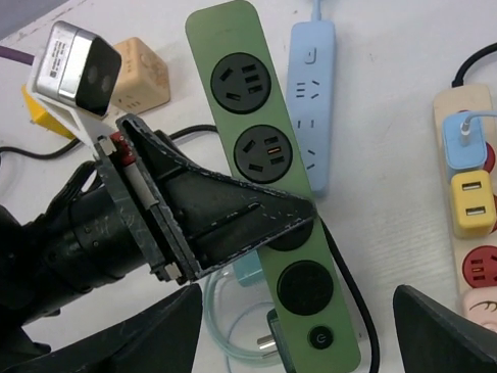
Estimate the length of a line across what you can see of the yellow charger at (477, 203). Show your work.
True span ≈ 2.8 cm
Endpoints: (452, 206), (494, 202)
Span in the image = √((494 - 452)² + (206 - 202)²) = 42 px
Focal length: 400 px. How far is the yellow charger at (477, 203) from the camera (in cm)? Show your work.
Depth = focal length · true span / span in the image = 400 · 2.8 / 42 = 26.7 cm
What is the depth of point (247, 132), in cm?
24.8
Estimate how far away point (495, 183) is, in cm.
31.8
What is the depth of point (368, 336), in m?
0.358
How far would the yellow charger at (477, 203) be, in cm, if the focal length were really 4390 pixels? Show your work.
Depth = focal length · true span / span in the image = 4390 · 2.8 / 42 = 292.7 cm
